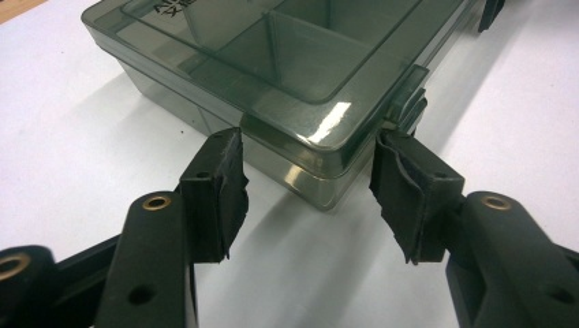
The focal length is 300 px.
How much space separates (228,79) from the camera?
91 millimetres

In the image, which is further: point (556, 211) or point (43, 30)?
point (43, 30)

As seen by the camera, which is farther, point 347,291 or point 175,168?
point 175,168

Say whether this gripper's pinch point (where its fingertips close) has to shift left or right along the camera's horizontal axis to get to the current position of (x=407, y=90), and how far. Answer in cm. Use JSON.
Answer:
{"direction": "right", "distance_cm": 2.5}

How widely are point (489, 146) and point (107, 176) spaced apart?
173mm

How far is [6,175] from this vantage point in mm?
143

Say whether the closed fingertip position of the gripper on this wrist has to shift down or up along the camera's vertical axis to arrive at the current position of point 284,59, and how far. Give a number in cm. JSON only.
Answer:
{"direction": "up", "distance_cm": 3.5}

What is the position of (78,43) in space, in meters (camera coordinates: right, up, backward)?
(-0.144, 0.083, -0.201)

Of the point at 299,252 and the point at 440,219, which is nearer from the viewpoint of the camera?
the point at 440,219

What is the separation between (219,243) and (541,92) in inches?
6.57

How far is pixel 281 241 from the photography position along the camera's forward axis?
0.373 feet

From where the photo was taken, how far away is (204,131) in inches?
5.46

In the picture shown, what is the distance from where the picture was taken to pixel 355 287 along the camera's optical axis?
0.336ft

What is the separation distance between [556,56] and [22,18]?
35.6 centimetres

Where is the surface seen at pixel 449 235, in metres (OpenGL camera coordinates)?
(0.034, -0.015, -0.063)

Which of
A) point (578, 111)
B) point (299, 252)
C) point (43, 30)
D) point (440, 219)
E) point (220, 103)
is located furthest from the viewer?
point (43, 30)

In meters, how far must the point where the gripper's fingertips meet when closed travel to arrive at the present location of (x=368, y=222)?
0.029

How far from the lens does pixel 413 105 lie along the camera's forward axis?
3.60 inches

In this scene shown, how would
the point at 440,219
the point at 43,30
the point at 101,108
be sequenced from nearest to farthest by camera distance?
the point at 440,219
the point at 101,108
the point at 43,30

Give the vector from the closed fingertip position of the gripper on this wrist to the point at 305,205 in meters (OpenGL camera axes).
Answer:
(-0.003, -0.015, -0.009)

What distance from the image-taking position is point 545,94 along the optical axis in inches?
5.62

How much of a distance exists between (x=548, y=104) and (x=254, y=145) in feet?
0.466

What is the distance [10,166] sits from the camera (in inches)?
5.75

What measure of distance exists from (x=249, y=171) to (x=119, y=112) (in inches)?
3.39

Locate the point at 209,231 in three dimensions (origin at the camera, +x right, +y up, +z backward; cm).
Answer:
(-1.9, -1.6, -7.0)

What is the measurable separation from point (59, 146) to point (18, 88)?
0.067 meters

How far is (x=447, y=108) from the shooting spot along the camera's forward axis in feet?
0.469
